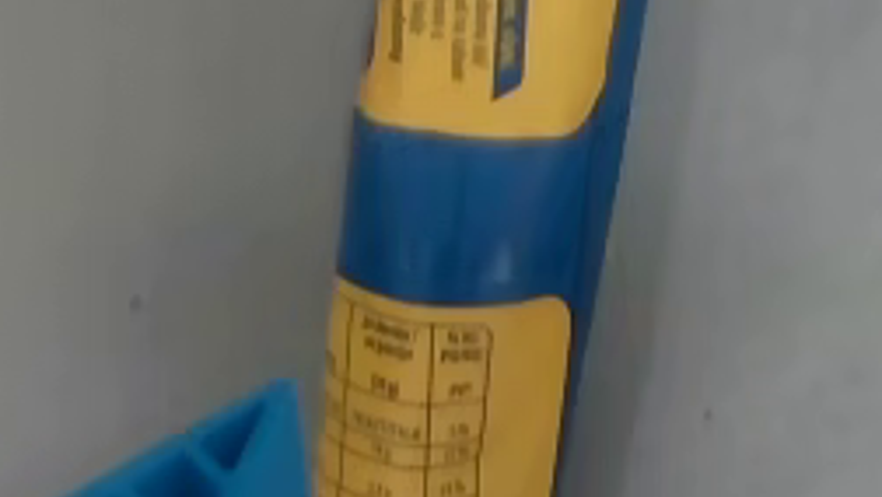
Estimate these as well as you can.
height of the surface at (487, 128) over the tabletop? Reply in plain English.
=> It's 3.1 centimetres up.
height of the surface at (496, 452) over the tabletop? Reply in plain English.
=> It's 3.1 centimetres up.
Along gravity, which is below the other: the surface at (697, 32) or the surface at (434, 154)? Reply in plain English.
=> The surface at (697, 32) is lower.
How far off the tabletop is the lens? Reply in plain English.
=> The camera is at 27.4 centimetres.
